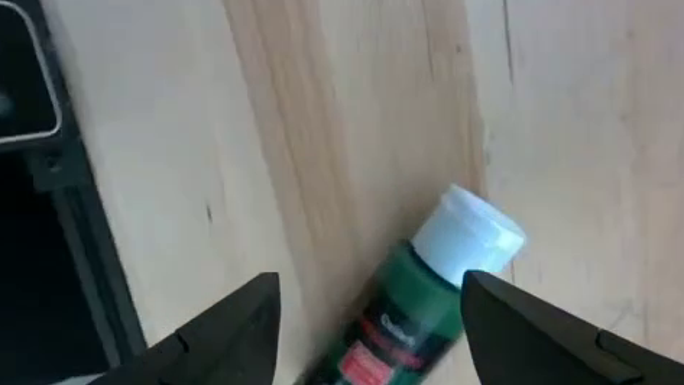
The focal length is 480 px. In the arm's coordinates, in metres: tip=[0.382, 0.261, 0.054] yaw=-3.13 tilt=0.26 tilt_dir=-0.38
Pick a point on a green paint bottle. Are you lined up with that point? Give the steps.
Green paint bottle: at (376, 350)
Going straight down, the gripper lands at: (401, 251)
Gap right in the picture ≈ -0.005 m
Gap up in the picture ≈ -0.029 m
Picture right, in the arm's axes = (cos(yaw), sin(yaw)) = (cos(-3.13), sin(-3.13)) = (-1.000, -0.012)
Picture up, in the arm's axes = (-sin(yaw), cos(yaw)) = (0.012, -1.000)
Move = gap right * picture right + gap up * picture up = -0.005 * (-1.000, -0.012) + (-0.029) * (0.012, -1.000) = (0.005, 0.029) m
Target = tip + move = (0.382, 0.261) + (0.005, 0.029) = (0.387, 0.290) m
Length of the move = sqrt(0.005^2 + 0.029^2) = 0.029 m
Lined up (within 0.02 m)? 0.029 >= 0.02, so no
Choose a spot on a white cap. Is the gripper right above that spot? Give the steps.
White cap: at (470, 235)
Going straight down, the gripper lands at: (401, 251)
Gap right in the picture ≈ 0.019 m
Gap up in the picture ≈ 0.008 m
Picture right, in the arm's axes = (cos(yaw), sin(yaw)) = (cos(-3.13), sin(-3.13)) = (-1.000, -0.012)
Picture up, in the arm's axes = (-sin(yaw), cos(yaw)) = (0.012, -1.000)
Move = gap right * picture right + gap up * picture up = 0.019 * (-1.000, -0.012) + 0.008 * (0.012, -1.000) = (-0.019, -0.008) m
Target = tip + move = (0.382, 0.261) + (-0.019, -0.008) = (0.363, 0.253) m
Length of the move = sqrt((-0.019)^2 + (-0.008)^2) = 0.021 m
Lined up (within 0.02 m)? 0.021 >= 0.02, so no
